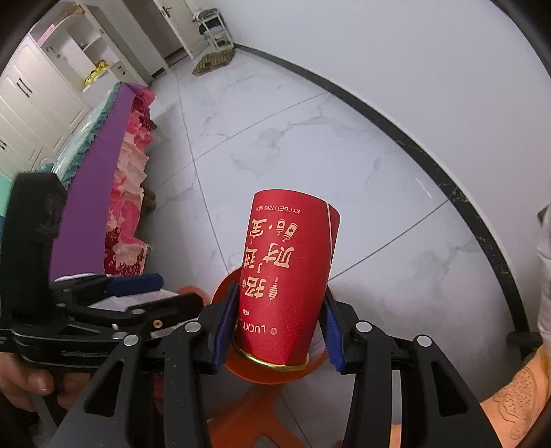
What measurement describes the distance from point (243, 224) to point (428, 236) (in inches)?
24.37

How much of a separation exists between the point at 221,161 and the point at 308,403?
0.976m

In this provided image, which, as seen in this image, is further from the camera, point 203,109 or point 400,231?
point 203,109

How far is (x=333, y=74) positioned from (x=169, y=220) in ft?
3.327

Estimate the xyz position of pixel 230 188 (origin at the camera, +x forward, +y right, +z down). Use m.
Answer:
(0.809, -0.174, -0.175)

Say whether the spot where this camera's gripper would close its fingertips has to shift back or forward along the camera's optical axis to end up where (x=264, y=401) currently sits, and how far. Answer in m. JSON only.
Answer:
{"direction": "forward", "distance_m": 0.248}

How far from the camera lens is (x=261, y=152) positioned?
84.1 centimetres

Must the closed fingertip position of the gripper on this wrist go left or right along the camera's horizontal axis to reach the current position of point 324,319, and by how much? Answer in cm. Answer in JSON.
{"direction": "right", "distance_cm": 2.3}

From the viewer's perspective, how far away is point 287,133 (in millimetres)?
848

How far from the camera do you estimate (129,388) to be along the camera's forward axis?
4.0 centimetres

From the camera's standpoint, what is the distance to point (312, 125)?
828mm

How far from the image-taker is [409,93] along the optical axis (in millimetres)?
476

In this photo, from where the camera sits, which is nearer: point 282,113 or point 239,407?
point 239,407

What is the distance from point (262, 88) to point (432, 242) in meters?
1.198

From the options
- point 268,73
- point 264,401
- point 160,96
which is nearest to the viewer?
point 264,401

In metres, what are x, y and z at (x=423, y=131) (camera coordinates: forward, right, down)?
(0.529, 0.501, -0.345)

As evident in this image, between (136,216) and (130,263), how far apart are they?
0.219 metres

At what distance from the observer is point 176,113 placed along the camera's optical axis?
1290 millimetres

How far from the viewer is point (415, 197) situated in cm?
59.5

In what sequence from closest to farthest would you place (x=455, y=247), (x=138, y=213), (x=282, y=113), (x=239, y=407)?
(x=239, y=407) → (x=455, y=247) → (x=138, y=213) → (x=282, y=113)

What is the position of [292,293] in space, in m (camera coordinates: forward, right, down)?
(0.093, 0.008, 0.027)

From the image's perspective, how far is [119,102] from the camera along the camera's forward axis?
2.488 feet

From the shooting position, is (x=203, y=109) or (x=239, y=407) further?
(x=203, y=109)

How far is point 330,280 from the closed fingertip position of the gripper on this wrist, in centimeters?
49.6

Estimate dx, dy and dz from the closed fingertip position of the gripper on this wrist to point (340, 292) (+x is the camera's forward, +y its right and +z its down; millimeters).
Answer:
(438, 185, 131)

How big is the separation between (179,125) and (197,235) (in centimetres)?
88.5

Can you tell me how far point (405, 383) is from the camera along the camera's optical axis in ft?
0.180
